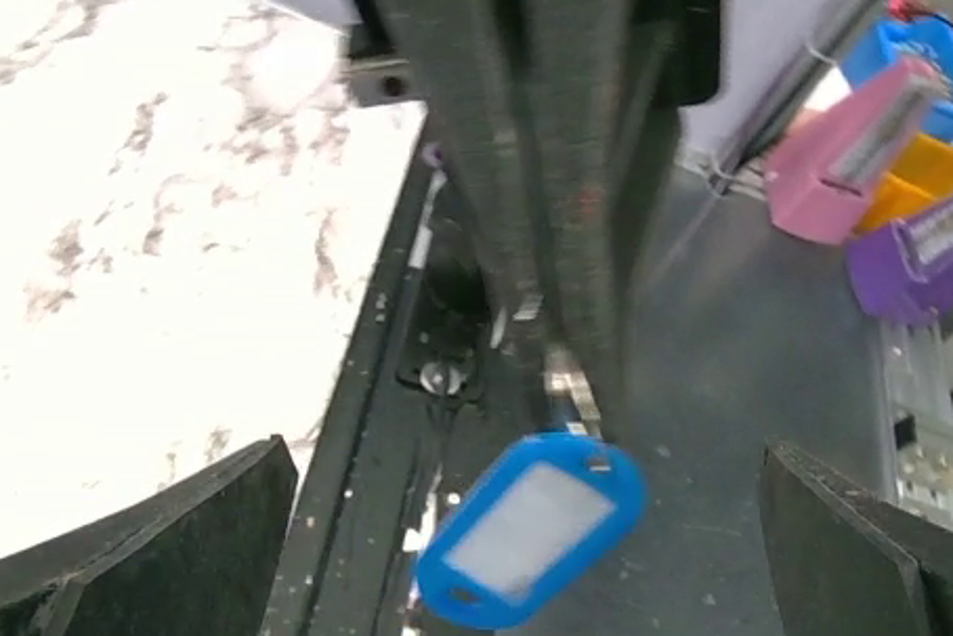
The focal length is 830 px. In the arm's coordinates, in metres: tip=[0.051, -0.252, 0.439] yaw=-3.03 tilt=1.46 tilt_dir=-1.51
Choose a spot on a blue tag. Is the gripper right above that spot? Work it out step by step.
Blue tag: at (559, 496)
Going straight down, the gripper lands at: (522, 462)
Gap right in the image ≈ -0.002 m
Gap up in the image ≈ -0.016 m
Image right, in the arm's axes = (cos(yaw), sin(yaw)) = (cos(-3.03), sin(-3.03)) = (-0.994, -0.111)
Image up, in the arm's axes = (-sin(yaw), cos(yaw)) = (0.111, -0.994)
Move = gap right * image right + gap up * image up = -0.002 * (-0.994, -0.111) + (-0.016) * (0.111, -0.994) = (0.000, 0.016) m
Goal = tip + move = (0.051, -0.252) + (0.000, 0.016) = (0.051, -0.236) m
Distance to move = sqrt(0.000^2 + 0.016^2) = 0.016 m
Lined up (within 0.02 m)? 0.016 < 0.02, so yes
